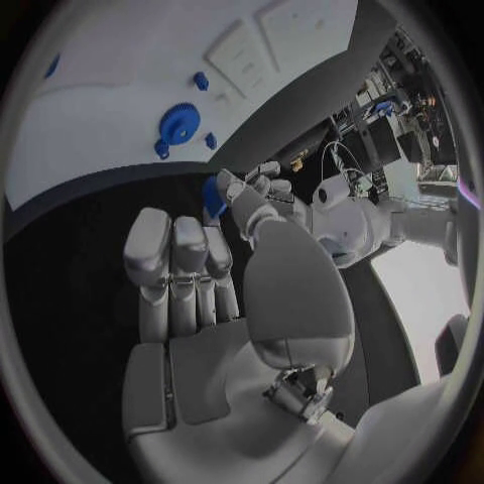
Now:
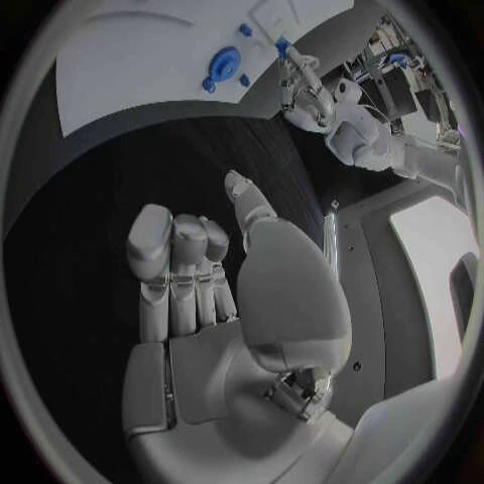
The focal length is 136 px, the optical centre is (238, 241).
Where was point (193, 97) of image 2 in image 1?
[146, 161]
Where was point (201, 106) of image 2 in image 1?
[160, 167]
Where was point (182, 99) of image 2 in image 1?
[132, 164]
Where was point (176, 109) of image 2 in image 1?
[129, 173]
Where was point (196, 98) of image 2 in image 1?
[150, 161]
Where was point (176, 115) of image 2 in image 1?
[131, 178]
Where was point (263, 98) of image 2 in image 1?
[240, 154]
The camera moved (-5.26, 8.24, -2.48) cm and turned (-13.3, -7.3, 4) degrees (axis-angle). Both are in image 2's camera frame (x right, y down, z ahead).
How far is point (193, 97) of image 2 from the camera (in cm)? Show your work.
In image 1: (146, 161)
Lens distortion: too large to triangulate
Depth ≈ 19.3 cm
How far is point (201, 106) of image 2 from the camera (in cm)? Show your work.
In image 1: (160, 167)
Lens distortion: too large to triangulate
Depth ≈ 23.9 cm
